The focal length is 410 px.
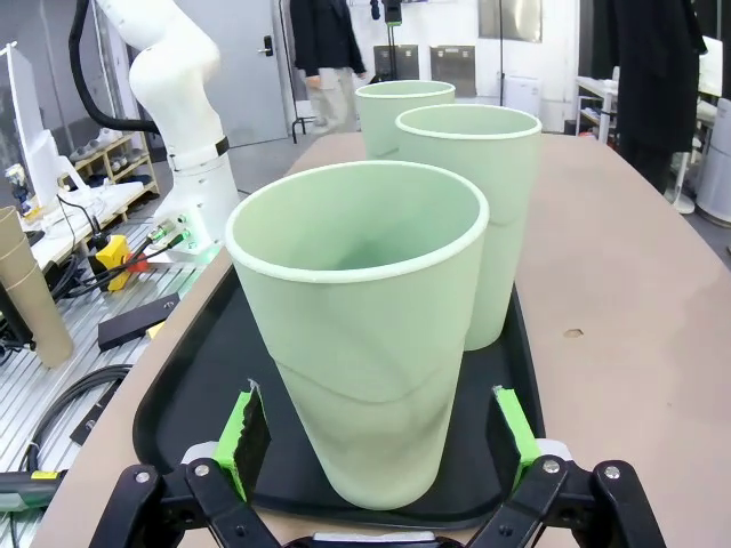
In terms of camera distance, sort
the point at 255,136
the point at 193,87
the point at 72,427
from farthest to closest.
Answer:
1. the point at 255,136
2. the point at 193,87
3. the point at 72,427

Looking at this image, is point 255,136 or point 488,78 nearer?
point 488,78

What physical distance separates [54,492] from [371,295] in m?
0.437

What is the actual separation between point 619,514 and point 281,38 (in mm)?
4222

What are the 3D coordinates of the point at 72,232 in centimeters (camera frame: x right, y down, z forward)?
(-66.2, -12.2, 75.2)

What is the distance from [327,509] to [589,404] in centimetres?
17.9

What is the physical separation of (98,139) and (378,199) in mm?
3351

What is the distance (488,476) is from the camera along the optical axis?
0.205 m

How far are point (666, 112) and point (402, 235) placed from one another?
2028 mm

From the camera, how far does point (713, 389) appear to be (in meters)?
0.228

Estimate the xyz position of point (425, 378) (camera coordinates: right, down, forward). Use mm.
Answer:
(18, 30, 132)

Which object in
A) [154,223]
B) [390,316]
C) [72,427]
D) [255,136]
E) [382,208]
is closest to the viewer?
[390,316]

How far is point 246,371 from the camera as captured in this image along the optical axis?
288 mm

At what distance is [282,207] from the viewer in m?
0.159

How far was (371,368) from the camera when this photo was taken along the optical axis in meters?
0.121

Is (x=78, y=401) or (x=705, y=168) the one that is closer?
(x=78, y=401)

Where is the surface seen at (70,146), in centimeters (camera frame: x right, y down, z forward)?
(-238.6, -112.0, 255.5)

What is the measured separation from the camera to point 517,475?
9.6 cm

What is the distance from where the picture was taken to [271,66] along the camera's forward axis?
11.716 ft

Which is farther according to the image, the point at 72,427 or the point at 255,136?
the point at 255,136

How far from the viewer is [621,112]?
5.585 feet

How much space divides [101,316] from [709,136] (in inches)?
133.64

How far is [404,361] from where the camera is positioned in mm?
121
